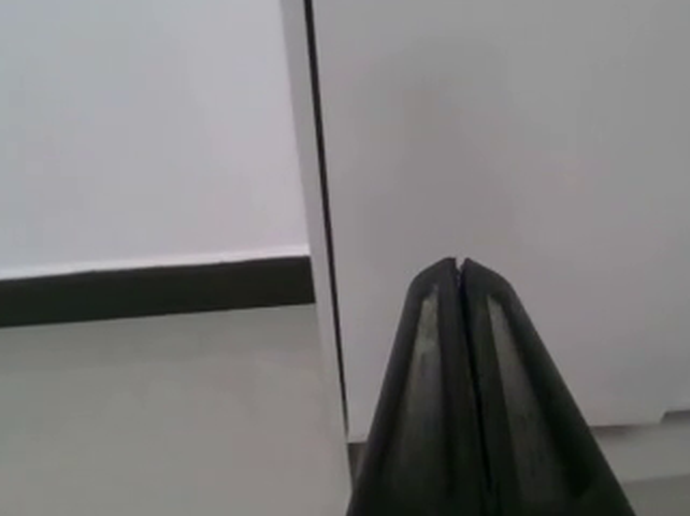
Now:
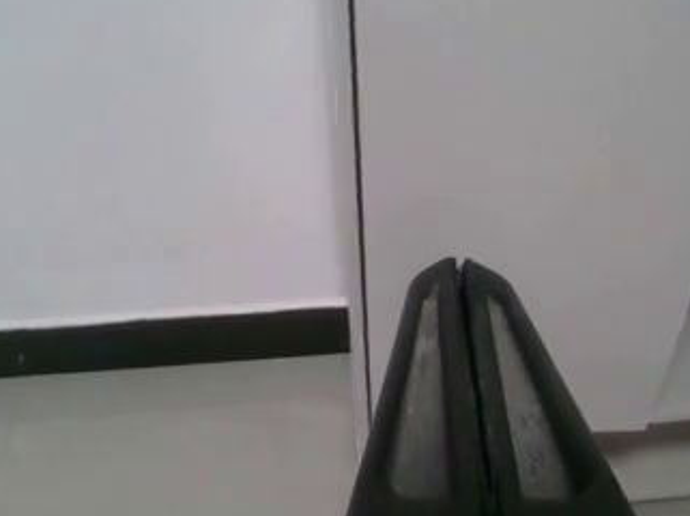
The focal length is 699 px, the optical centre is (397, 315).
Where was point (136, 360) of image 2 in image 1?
[89, 313]
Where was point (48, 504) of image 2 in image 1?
out of view
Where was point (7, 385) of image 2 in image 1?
out of view
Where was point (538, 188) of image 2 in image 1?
[550, 170]
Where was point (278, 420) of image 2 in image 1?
[248, 384]
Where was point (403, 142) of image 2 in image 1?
[372, 116]
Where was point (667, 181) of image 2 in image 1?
out of view
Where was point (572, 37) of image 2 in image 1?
out of view
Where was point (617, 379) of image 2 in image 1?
[631, 373]
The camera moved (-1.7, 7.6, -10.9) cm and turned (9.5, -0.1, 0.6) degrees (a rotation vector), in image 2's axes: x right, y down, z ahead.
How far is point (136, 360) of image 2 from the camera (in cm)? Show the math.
Same point in image 1: (89, 313)
Lens distortion: small
With the camera's turn undone = (89, 313) rotated by (-9.5, 0.1, -0.6) degrees = (87, 433)
Shift in y = 433 - 360 = 73 px
Pixels from centre = 433 - 315 = 118 px
Depth = (focal length * move down - pixels from centre * move ahead) / shift = (699 * 7.6 - 118 * (-10.9)) / 73 = (5312.4 - (-1286.2)) / 73 = 6598.6 / 73 = 90.4 cm
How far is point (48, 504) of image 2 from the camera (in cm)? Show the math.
Same point in image 1: out of view, so can't triangulate
Estimated depth ≈ 77.7 cm
